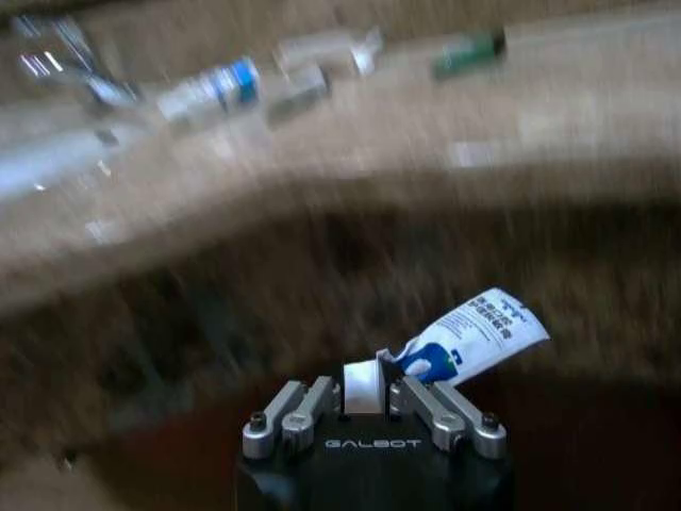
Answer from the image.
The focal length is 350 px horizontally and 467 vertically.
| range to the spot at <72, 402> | 41.8 cm. |
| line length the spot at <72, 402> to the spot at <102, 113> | 48.8 cm. |
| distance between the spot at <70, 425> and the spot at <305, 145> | 39.5 cm. |
